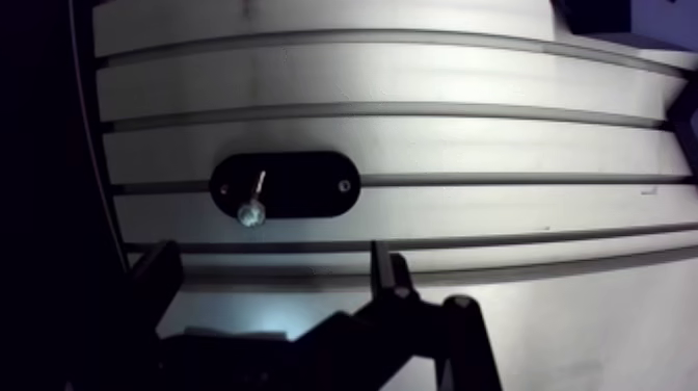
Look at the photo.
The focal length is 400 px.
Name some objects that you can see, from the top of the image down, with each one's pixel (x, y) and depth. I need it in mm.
black oval plate: [315, 184]; 266 mm
metal bolt: [251, 213]; 229 mm

